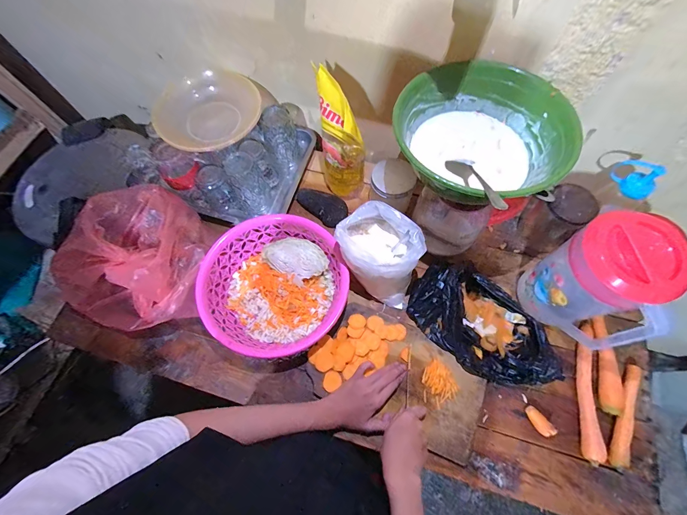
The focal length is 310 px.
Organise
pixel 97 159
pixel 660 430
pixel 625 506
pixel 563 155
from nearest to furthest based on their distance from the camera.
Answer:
pixel 563 155
pixel 625 506
pixel 97 159
pixel 660 430

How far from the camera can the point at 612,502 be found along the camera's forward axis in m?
0.487

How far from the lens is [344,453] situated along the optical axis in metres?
0.493

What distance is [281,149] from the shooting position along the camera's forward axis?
2.287 feet

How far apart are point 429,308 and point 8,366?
1.470 meters

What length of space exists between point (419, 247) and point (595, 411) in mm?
408

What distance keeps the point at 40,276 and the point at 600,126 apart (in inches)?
69.84

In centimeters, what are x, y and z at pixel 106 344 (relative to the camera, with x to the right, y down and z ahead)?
(-45.1, 16.5, 59.7)

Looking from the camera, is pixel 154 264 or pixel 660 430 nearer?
pixel 154 264

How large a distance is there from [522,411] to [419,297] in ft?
0.838

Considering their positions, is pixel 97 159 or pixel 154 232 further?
pixel 97 159

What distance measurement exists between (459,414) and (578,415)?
0.200 meters

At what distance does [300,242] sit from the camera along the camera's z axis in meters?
0.604

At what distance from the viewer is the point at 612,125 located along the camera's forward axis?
21.25 inches

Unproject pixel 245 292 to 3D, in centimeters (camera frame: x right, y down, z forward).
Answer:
(-19.0, 6.9, 61.3)

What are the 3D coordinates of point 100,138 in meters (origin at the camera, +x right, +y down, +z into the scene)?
(-0.673, -0.332, 0.871)

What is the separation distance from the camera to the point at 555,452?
1.684ft

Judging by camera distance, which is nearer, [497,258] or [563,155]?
[563,155]

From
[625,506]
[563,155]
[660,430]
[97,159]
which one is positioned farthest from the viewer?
[660,430]

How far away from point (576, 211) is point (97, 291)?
34.39 inches

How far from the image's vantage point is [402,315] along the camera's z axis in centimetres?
61.8

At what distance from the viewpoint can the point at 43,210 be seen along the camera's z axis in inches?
31.21

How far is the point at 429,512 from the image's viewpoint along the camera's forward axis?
1093 millimetres
